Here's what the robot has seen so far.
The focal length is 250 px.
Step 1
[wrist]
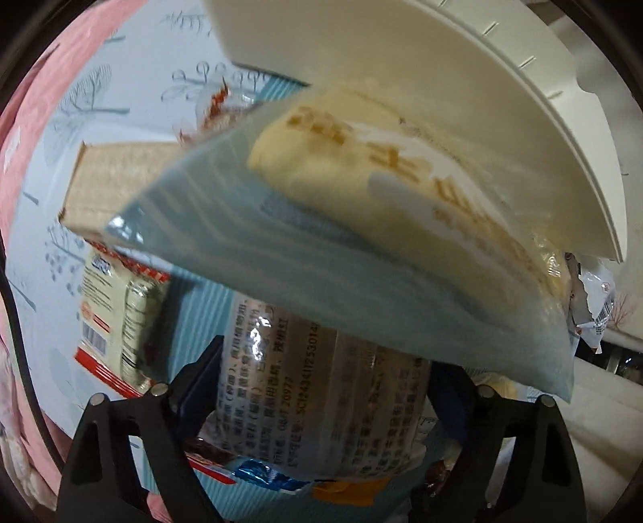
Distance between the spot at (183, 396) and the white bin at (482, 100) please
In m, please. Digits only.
0.153

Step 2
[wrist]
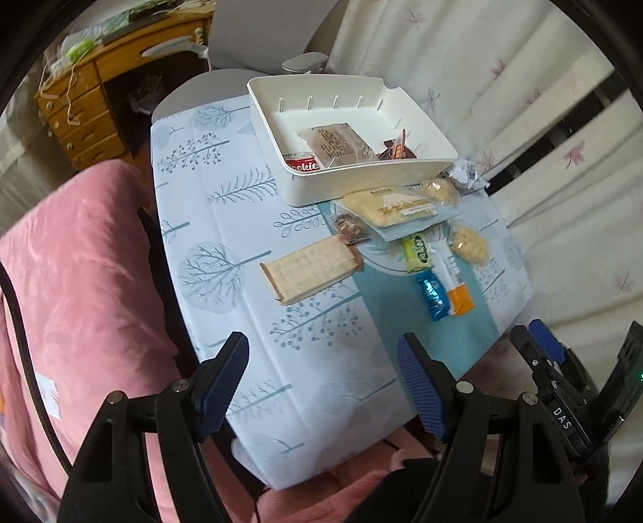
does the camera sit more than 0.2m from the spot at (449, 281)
Yes.

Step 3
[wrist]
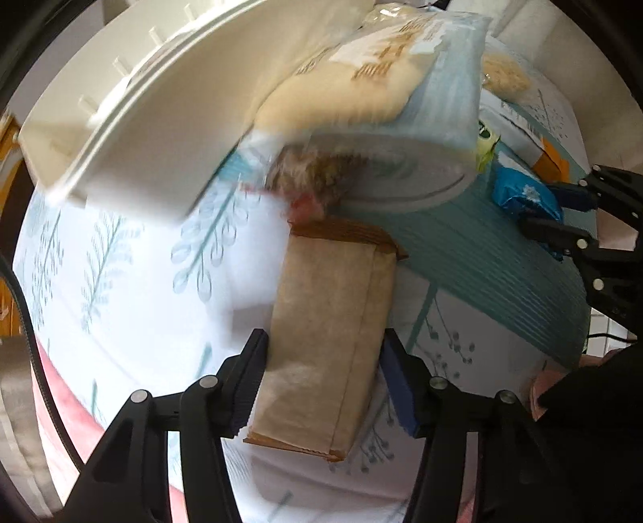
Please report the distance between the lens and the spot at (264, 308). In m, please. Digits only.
0.125

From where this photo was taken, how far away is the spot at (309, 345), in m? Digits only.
0.106

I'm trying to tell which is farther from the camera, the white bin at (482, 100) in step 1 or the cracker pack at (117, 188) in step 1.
cracker pack

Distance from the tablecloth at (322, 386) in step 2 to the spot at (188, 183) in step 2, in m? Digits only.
0.342

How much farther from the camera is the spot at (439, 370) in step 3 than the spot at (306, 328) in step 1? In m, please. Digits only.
0.043

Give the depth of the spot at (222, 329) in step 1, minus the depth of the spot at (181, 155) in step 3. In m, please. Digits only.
0.021

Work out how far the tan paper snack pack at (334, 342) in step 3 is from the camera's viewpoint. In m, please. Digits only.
0.106

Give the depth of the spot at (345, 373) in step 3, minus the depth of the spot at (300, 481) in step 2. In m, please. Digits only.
-0.126

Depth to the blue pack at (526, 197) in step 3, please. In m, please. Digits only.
0.106

